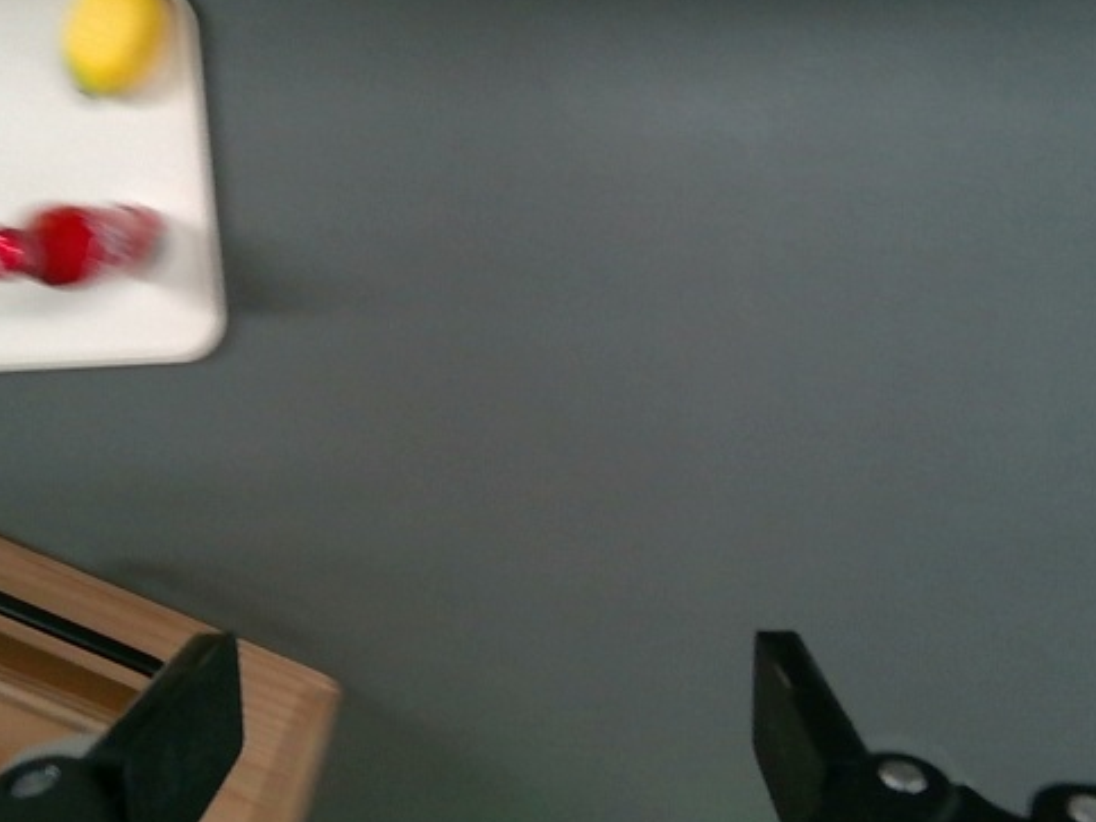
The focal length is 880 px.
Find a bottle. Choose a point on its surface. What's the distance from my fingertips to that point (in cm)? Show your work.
Where the fingertips would meet: pixel (487, 647), depth: about 15.5 cm
Bottle: pixel (66, 245), depth: about 50.2 cm
Forward = object depth - fingertip depth = 50.2 - 15.5 = 34.7 cm
Right of the fingertips: about -26.6 cm
Down from the fingertips: about -11.3 cm
Total distance = sqrt(forward^2 + right^2 + down^2) = sqrt(34.7^2 + (-26.6)^2 + (-11.3)^2) = 45.2 cm
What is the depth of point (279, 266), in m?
0.632
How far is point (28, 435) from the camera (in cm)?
63.5
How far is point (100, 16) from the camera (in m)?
0.553
